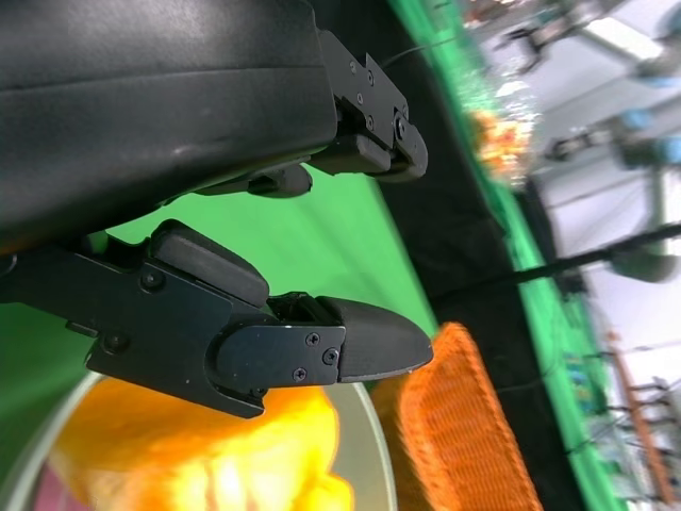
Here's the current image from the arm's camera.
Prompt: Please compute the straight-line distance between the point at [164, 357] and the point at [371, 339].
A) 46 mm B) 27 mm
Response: A

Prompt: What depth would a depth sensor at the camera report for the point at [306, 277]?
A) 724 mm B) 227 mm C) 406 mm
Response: C

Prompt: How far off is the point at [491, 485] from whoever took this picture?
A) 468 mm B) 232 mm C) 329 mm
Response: A

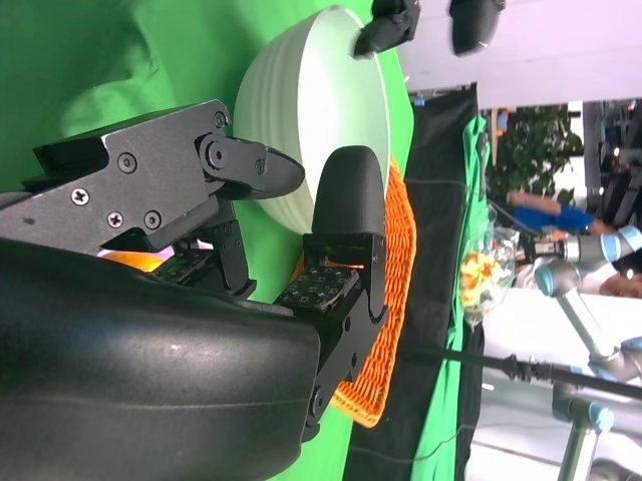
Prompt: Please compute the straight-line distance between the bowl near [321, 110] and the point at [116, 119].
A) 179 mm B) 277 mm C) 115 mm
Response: A

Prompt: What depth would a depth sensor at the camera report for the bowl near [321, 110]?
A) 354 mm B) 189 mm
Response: A

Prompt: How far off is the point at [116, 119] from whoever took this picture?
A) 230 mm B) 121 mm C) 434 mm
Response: A

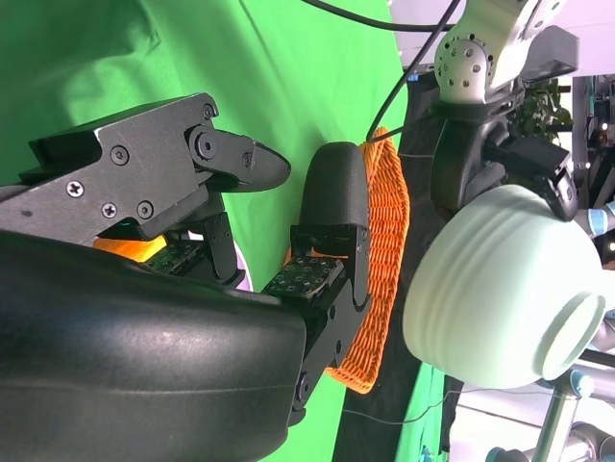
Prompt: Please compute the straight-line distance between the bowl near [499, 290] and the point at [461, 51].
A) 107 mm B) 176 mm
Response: B

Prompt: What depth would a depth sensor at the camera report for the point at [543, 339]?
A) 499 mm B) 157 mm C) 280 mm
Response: C

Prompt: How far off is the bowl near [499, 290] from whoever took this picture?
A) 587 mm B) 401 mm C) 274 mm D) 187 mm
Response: C

